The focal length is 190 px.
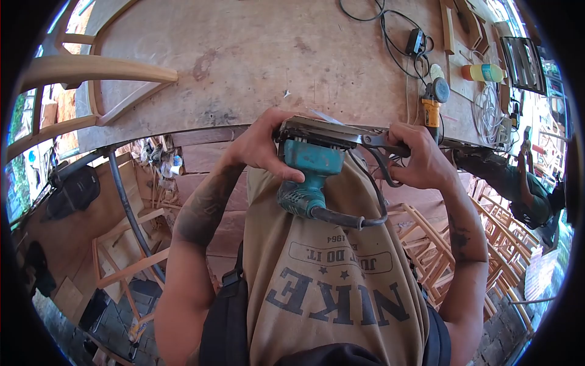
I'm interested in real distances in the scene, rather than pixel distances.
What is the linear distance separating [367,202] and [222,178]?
0.786 feet

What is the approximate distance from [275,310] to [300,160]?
183mm

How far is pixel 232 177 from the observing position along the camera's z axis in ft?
1.033

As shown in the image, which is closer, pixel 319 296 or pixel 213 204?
pixel 319 296

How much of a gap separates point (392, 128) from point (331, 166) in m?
0.120

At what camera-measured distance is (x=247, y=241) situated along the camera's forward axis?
0.879 ft

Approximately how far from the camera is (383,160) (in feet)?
0.847

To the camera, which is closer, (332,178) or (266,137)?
(266,137)

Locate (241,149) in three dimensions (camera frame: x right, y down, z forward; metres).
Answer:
(-0.079, -0.045, 0.269)

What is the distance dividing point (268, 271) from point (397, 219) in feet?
5.938

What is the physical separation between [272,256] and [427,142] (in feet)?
0.890

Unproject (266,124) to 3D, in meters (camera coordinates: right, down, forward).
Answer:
(-0.038, -0.078, 0.251)

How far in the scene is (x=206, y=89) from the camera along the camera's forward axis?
18.91 inches

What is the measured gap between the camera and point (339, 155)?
254 mm

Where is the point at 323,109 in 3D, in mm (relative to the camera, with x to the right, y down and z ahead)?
(88, -217, 538)

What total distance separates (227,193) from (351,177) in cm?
22.8

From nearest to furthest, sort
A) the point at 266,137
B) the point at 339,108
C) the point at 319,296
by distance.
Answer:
1. the point at 319,296
2. the point at 266,137
3. the point at 339,108

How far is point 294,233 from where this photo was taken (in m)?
0.262

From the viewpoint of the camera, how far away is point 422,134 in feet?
0.740

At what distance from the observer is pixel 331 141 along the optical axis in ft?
0.810

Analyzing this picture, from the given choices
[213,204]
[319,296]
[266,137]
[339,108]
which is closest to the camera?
[319,296]

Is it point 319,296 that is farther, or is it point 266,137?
point 266,137

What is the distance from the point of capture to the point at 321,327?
0.481 feet
